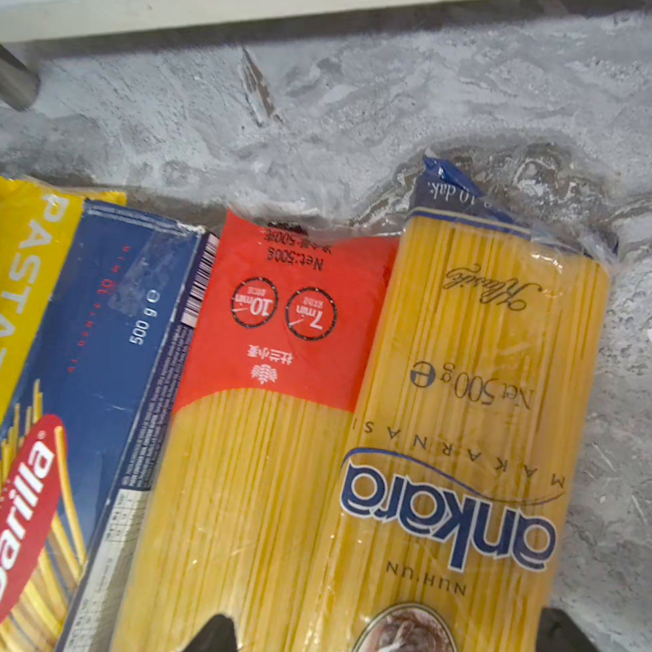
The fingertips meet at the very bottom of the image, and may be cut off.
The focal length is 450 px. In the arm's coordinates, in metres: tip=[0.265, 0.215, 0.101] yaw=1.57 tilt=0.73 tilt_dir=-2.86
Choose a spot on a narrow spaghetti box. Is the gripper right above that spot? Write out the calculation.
Narrow spaghetti box: pixel (65, 483)
Where the gripper would land: (419, 582)
Offset right in the picture ≈ -0.137 m
Offset up in the picture ≈ 0.032 m
Picture right, in the arm's axes = (cos(yaw), sin(yaw)) = (cos(1.57), sin(1.57)) = (0.001, 1.000)
Picture up, in the arm's axes = (-sin(yaw), cos(yaw)) = (-1.000, 0.001)
Move = offset right · picture right + offset up · picture up = -0.137 · (0.001, 1.000) + 0.032 · (-1.000, 0.001) = (-0.032, -0.137) m
New position = tip + move = (0.265, 0.215) + (-0.032, -0.137) = (0.233, 0.078) m
Distance to move = √((-0.032)² + (-0.137)²) = 0.141 m
Lined up (within 0.02 m)? 0.141 ≥ 0.02, so no
